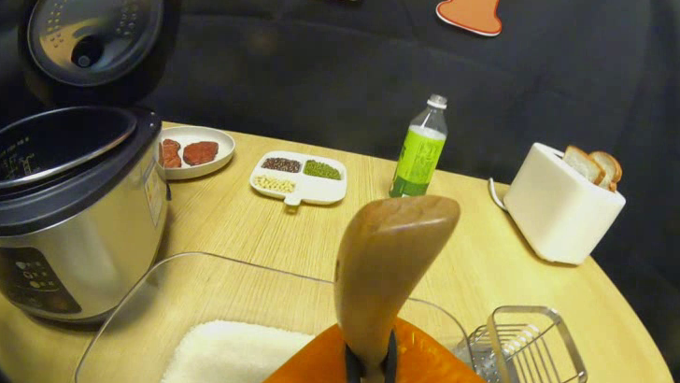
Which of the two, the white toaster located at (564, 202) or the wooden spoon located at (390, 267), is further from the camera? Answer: That would be the white toaster.
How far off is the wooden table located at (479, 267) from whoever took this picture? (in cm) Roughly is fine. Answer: It's 37 cm away.
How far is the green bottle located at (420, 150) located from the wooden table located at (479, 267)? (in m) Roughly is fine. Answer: Around 0.22 m.
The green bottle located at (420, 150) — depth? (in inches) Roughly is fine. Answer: The green bottle located at (420, 150) sits about 17 in away.
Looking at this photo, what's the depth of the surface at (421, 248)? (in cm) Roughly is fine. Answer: It's 7 cm away.
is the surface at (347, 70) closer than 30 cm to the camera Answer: No.
